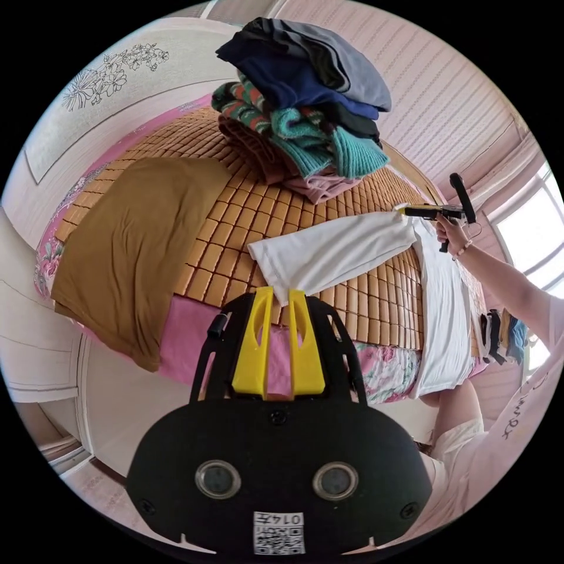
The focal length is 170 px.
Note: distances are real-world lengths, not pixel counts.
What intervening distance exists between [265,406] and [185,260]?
195mm

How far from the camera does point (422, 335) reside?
276 millimetres

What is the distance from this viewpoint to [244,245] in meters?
0.22

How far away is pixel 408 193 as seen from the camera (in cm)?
54.5

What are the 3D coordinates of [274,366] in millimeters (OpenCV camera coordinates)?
(-12, 93, 185)

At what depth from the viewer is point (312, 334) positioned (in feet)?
0.27

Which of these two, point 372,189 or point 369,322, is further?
point 372,189

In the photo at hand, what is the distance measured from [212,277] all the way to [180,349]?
3.72 inches

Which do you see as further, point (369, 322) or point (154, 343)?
point (369, 322)

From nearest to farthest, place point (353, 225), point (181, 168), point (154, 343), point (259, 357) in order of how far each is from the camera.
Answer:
point (259, 357), point (154, 343), point (181, 168), point (353, 225)

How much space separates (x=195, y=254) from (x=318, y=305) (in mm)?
171

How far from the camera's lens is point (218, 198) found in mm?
231

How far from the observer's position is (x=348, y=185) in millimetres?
332

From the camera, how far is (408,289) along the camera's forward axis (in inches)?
11.70

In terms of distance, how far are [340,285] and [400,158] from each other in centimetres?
146.3

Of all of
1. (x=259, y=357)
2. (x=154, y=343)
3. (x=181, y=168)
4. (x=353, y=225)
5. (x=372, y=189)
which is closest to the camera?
(x=259, y=357)

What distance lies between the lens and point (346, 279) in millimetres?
242

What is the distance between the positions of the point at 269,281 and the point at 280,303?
3.0cm

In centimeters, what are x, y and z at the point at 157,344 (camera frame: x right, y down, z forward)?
(-14.5, 6.5, 15.1)

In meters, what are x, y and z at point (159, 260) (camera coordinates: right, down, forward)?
(-0.154, -0.034, 0.169)

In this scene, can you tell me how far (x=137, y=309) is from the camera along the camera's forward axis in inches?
5.76

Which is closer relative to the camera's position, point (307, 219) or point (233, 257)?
point (233, 257)

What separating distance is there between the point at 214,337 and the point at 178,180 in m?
0.26
